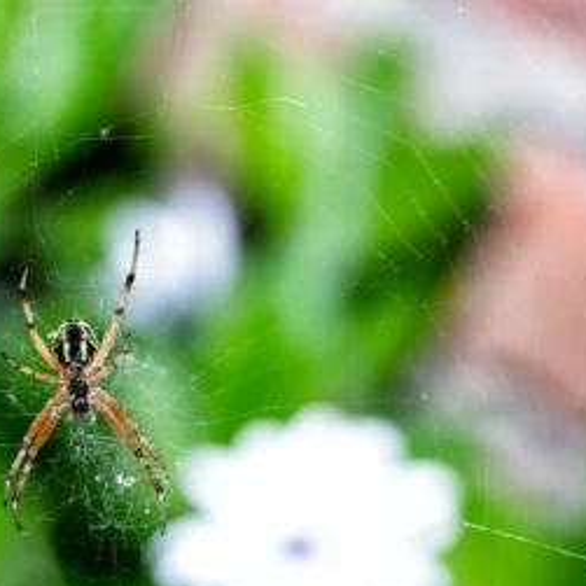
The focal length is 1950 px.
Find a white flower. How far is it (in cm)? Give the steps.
Location: (309, 535)
Edges: (152, 566), (458, 507)
Size in the image = sqrt((458 - 152)^2 + (566 - 507)^2) = 312 px
Actual size ≈ 4.8 cm
Depth = focal length * actual size / size in the image = 1950 * 4.8 / 312 = 30.0 cm
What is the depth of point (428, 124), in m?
0.305
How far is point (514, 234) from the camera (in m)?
0.332
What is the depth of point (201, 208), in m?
0.318
